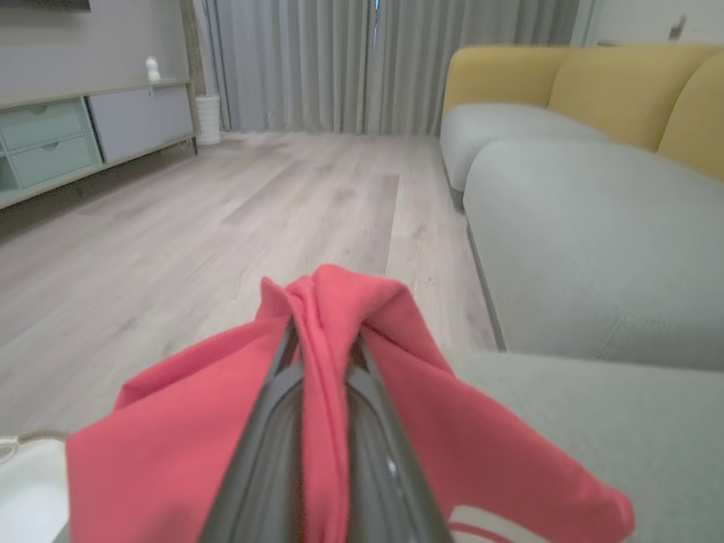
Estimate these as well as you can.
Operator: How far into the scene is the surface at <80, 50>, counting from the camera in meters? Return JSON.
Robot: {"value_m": 1.89}
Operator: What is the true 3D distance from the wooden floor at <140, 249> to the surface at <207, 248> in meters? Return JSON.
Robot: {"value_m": 0.25}
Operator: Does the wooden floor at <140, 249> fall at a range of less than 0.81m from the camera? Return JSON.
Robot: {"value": false}
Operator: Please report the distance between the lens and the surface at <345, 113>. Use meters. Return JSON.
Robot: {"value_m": 3.36}
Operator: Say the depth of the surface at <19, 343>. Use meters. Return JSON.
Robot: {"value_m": 0.83}
